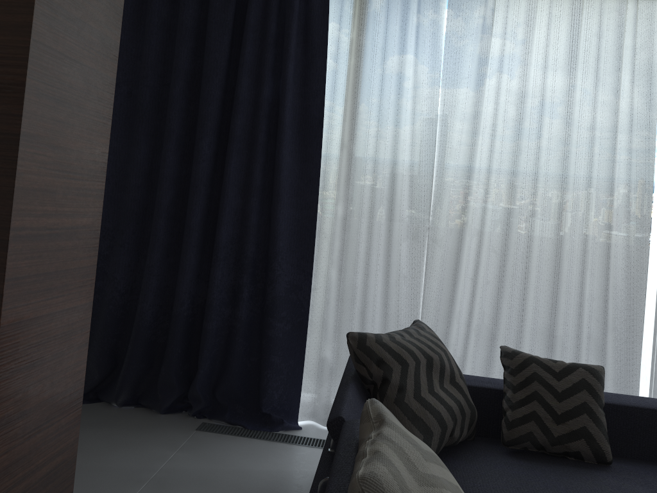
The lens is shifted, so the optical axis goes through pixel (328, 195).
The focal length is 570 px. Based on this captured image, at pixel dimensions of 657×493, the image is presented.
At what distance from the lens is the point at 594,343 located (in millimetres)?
2906

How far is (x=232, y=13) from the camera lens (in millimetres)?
3104

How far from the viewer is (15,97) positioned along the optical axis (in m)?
1.49

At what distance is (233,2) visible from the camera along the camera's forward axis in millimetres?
3104

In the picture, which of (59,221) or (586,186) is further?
(586,186)

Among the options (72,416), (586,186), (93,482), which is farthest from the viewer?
(586,186)

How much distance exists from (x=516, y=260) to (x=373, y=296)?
30.6 inches

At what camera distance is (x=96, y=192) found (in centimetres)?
188

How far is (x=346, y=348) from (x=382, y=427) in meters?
1.81

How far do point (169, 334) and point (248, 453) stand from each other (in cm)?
78

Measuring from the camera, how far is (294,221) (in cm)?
305

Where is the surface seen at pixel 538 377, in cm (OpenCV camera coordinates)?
(83, 71, 223)

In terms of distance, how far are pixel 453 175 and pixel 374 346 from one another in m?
1.35

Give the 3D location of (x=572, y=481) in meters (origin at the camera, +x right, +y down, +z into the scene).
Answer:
(0.82, 0.95, 1.89)

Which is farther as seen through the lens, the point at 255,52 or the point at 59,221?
the point at 255,52

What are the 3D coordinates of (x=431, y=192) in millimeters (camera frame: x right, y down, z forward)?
(549, -19, 3020)

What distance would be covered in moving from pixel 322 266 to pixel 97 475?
4.65ft

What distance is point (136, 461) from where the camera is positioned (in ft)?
8.10

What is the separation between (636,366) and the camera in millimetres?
2871

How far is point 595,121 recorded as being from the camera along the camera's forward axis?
2927mm

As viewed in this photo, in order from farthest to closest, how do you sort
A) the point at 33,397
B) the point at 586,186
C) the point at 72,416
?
the point at 586,186 > the point at 72,416 > the point at 33,397

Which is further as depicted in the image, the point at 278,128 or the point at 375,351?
the point at 278,128

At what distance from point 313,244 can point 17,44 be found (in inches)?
72.3
